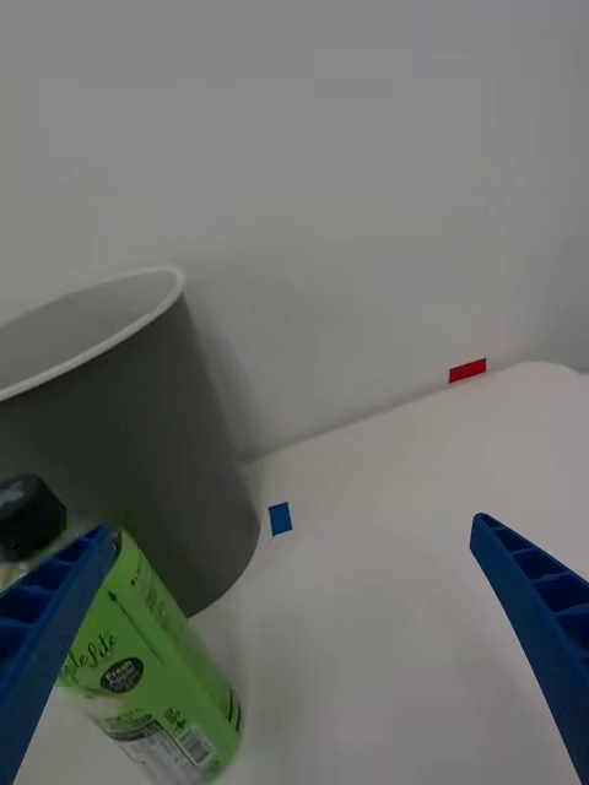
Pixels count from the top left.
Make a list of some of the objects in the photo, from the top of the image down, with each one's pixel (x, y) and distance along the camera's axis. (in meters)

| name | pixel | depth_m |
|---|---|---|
| red tape piece | [477, 367] | 0.537 |
| gray trash bin | [107, 396] | 0.269 |
| blue tape piece | [280, 515] | 0.439 |
| green bottle | [135, 665] | 0.217 |

